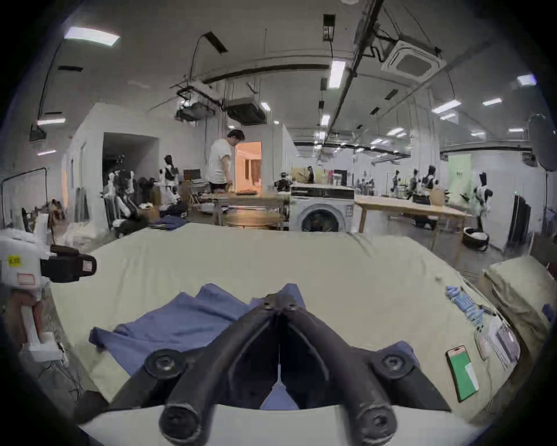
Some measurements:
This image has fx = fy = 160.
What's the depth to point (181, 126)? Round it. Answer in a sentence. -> In this image, the depth of point (181, 126) is roughly 441 cm.
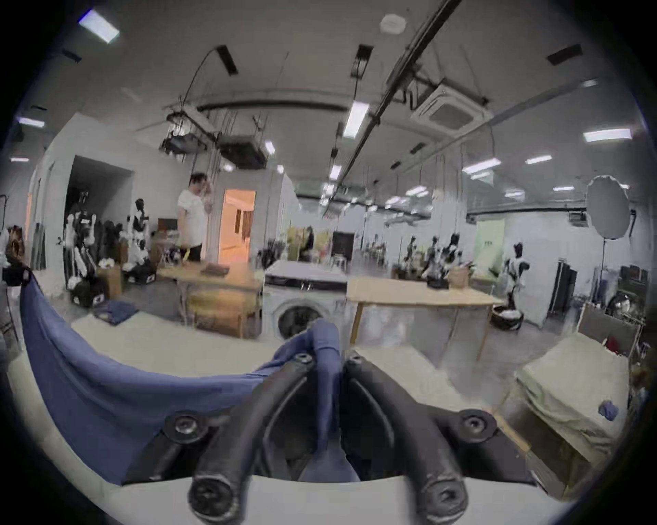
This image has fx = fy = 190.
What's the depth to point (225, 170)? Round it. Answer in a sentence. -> In this image, the depth of point (225, 170) is roughly 545 cm.
